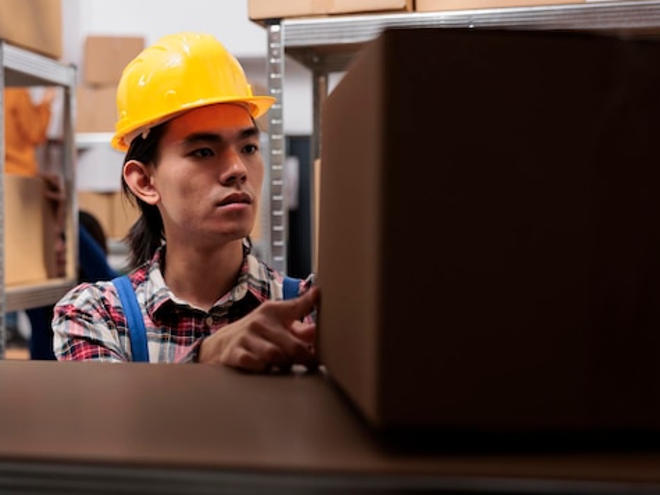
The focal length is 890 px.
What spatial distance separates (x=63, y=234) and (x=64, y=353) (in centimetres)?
149

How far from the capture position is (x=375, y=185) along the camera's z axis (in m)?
0.48

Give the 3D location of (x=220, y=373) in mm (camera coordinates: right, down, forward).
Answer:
(-87, 99, 698)

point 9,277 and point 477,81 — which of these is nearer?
point 477,81

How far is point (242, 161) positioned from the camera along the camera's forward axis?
1654 millimetres

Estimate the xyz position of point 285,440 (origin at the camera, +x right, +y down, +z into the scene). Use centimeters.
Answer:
(-2, 11, 50)

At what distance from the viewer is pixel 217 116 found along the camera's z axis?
1.72m

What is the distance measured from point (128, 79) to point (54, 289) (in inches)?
46.2

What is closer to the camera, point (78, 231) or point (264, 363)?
point (264, 363)

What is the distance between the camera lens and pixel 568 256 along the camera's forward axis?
49 centimetres

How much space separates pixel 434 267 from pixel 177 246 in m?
1.29

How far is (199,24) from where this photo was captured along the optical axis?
5145 mm

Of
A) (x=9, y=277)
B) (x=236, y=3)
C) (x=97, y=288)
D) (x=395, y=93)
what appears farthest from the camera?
(x=236, y=3)

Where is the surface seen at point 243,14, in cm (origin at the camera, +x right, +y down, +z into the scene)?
(-49, -134, 506)

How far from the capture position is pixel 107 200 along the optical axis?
474 centimetres

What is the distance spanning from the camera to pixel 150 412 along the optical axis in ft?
1.82

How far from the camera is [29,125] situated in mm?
3590

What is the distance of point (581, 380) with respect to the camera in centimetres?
49

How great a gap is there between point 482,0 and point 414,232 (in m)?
1.79

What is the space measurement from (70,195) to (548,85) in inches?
104

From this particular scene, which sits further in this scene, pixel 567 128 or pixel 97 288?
pixel 97 288

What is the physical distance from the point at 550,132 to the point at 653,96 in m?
0.06

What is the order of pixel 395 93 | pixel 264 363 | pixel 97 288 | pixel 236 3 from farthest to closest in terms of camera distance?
pixel 236 3, pixel 97 288, pixel 264 363, pixel 395 93
